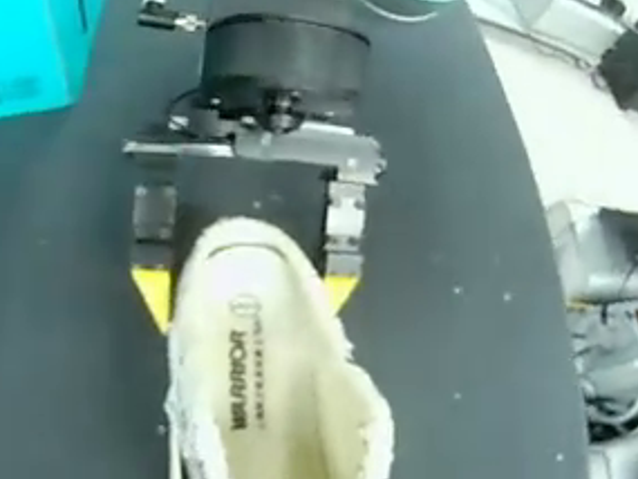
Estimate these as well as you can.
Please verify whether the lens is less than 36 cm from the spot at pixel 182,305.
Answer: Yes.
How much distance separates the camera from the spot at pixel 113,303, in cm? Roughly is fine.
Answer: 26 cm.
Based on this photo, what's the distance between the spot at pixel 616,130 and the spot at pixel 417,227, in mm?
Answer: 1955 mm.
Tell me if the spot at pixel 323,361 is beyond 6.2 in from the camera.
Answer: Yes.
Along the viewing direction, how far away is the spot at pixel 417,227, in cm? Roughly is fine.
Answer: 33 cm.
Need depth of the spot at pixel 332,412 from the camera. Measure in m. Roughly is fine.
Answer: 0.21 m.
